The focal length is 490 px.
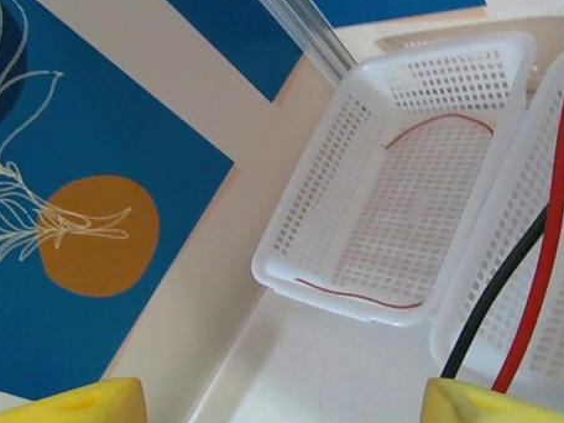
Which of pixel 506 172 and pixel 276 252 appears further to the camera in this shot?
pixel 276 252

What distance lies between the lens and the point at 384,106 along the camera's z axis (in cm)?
70.8

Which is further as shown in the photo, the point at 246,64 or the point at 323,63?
the point at 323,63

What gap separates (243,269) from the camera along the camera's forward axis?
76.7 centimetres

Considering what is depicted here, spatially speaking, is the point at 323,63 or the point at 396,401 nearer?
the point at 396,401

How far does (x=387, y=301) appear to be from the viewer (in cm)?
57.5

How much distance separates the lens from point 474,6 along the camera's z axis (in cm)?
56.1

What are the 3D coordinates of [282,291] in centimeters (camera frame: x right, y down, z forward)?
(0.1, 9.1, 55.4)

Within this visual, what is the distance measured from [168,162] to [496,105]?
0.427m

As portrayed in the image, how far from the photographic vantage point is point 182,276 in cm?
70.5

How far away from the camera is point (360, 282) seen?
2.019 feet

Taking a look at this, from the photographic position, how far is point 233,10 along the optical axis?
679 mm

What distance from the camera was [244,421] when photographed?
624 mm

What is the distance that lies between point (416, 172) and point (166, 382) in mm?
474

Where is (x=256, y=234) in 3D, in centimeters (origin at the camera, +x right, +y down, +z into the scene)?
(-4.0, 3.7, 77.1)

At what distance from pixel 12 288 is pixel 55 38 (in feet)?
0.969

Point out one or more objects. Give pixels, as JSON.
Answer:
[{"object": "single red cable", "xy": [457, 115]}]
